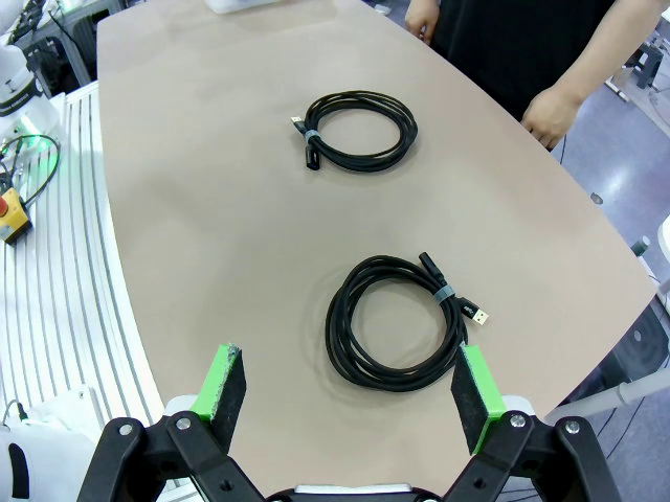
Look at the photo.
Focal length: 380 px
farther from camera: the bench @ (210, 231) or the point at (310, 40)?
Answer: The point at (310, 40).
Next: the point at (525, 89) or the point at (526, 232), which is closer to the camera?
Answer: The point at (526, 232).
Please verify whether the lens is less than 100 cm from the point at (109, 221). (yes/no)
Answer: Yes.
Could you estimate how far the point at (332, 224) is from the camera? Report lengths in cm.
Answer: 41.8 cm.
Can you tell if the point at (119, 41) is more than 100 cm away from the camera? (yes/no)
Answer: No.
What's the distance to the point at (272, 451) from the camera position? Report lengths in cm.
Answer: 30.1 cm.
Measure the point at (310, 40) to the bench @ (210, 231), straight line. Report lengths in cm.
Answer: 44.2 cm.
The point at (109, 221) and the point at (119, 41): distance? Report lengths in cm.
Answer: 43.6 cm.
